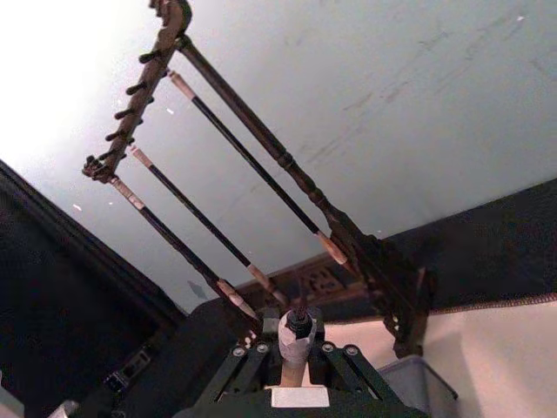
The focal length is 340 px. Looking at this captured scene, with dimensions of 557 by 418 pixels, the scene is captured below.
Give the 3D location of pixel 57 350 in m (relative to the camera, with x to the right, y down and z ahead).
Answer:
(-0.598, 0.387, 0.929)

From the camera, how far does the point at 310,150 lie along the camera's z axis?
18.63 inches

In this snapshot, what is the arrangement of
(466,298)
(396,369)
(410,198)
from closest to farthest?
(396,369) → (466,298) → (410,198)

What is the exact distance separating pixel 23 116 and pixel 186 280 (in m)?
0.570

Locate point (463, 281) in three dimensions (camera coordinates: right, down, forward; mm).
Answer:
(181, 70, 329)

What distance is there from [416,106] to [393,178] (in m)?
0.099

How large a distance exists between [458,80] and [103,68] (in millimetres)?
536

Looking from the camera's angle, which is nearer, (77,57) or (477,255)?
(477,255)

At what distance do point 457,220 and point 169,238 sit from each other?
36.2 cm

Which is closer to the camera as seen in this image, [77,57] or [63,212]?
[77,57]

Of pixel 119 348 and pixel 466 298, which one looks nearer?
pixel 466 298

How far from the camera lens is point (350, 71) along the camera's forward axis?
1.242 feet

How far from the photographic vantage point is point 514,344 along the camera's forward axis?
0.244m

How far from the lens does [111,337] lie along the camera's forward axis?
1.013 m

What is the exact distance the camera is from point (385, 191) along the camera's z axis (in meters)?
0.457

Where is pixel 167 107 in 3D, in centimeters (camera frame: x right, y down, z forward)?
(-17.6, -16.5, 55.3)

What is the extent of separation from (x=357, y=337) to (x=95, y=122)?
0.627 m

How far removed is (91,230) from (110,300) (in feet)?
0.735

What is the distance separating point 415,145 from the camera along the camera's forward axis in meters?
0.397

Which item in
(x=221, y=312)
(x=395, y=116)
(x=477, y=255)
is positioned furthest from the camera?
(x=221, y=312)

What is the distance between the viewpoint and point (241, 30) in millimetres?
407

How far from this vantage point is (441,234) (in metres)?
0.410

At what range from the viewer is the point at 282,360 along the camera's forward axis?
14.3cm
